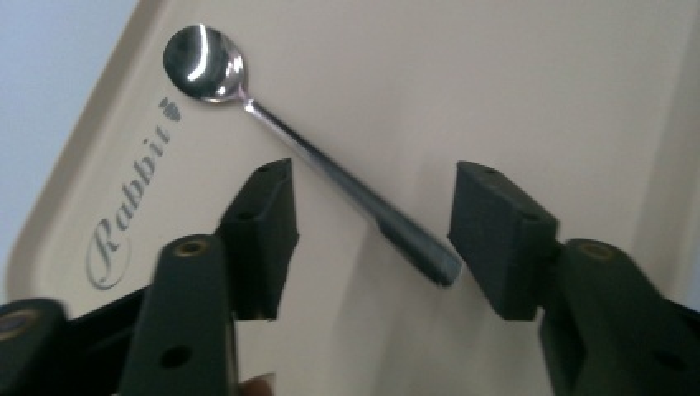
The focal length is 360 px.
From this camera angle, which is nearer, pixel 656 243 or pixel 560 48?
pixel 656 243

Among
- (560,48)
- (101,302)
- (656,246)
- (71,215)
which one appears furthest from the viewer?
(71,215)

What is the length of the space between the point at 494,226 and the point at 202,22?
7.61 inches

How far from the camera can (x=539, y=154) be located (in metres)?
0.120

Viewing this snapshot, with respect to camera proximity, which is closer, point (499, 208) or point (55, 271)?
point (499, 208)

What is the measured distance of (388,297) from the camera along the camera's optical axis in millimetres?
125

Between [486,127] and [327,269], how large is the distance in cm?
7.8

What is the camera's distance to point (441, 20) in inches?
5.76

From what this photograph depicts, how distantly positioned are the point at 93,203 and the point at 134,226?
36 mm

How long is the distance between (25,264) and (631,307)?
25.0 cm

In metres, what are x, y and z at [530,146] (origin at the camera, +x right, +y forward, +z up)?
(0.062, 0.122, 0.018)

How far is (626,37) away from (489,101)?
4.8 cm

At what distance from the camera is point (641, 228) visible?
0.109 meters

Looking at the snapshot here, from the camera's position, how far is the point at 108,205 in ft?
0.606

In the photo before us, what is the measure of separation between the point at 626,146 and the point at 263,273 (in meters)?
0.117

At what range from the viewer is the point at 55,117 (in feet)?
0.744

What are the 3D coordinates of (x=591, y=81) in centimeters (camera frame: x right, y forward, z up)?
(8.3, 12.0, 3.9)

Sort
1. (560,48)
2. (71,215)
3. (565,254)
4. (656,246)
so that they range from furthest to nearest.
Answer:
1. (71,215)
2. (560,48)
3. (656,246)
4. (565,254)

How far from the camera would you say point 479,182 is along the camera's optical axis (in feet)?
0.299

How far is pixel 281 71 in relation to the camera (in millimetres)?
168

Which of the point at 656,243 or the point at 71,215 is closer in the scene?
the point at 656,243

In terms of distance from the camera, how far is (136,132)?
0.631ft

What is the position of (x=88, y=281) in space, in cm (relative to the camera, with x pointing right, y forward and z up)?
(-12.9, 17.6, -4.2)
